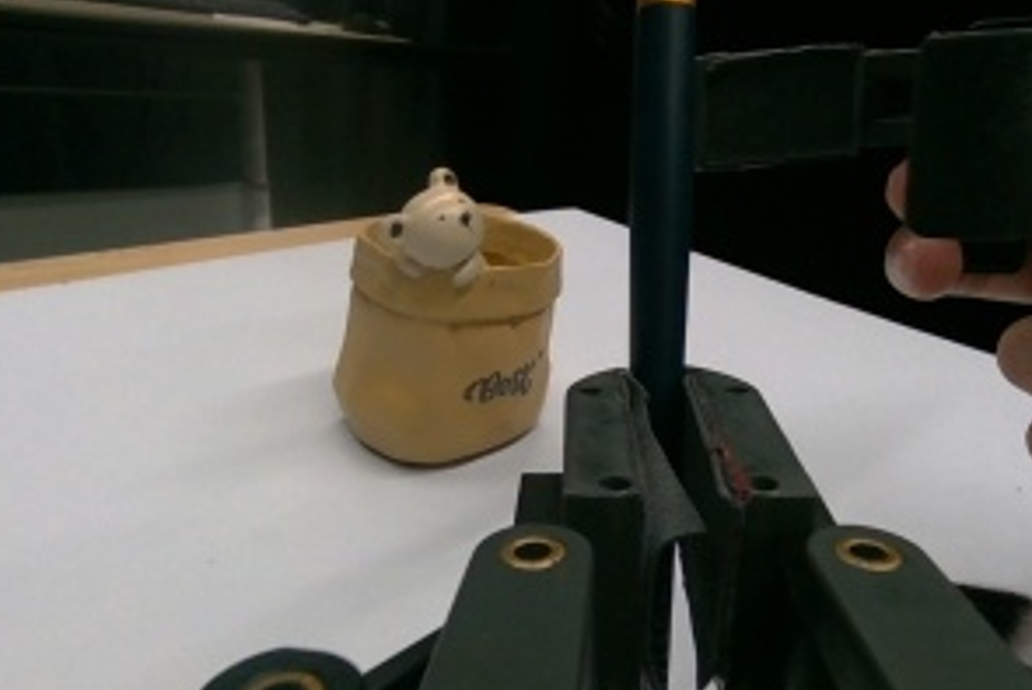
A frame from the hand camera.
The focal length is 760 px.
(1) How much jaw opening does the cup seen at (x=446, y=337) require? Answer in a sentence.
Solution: From the image, the width of the cup seen at (x=446, y=337) is estimated at 0.072 meters.
